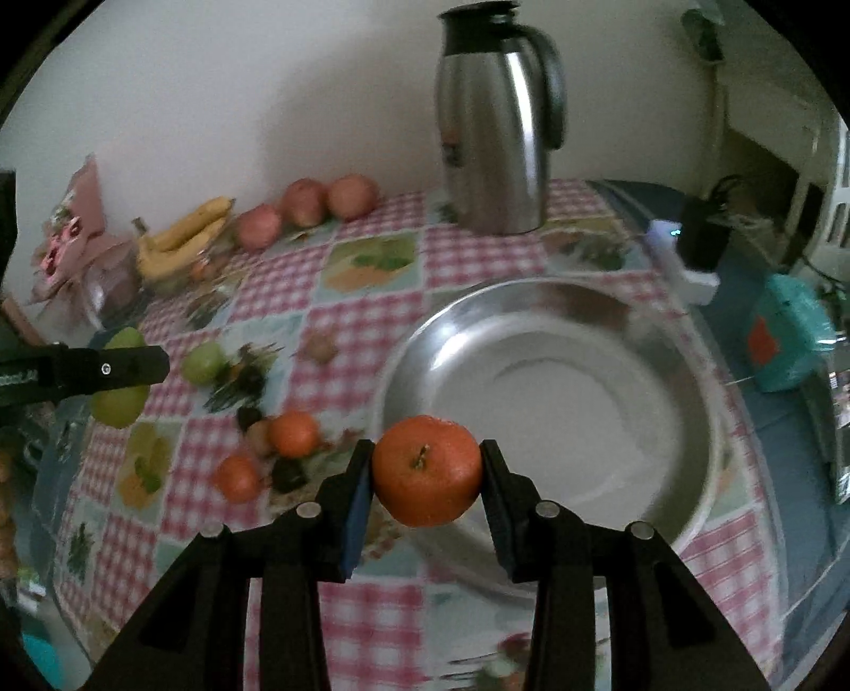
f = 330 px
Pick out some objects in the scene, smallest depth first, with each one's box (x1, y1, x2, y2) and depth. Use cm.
- large metal bowl: [370, 278, 721, 595]; 21.5 cm
- white power strip: [645, 220, 720, 305]; 22.9 cm
- yellow banana: [137, 218, 227, 281]; 38.4 cm
- yellow banana: [149, 197, 234, 252]; 39.6 cm
- red apple: [327, 174, 379, 221]; 39.9 cm
- red apple: [237, 204, 282, 251]; 41.0 cm
- red apple: [278, 178, 327, 228]; 41.1 cm

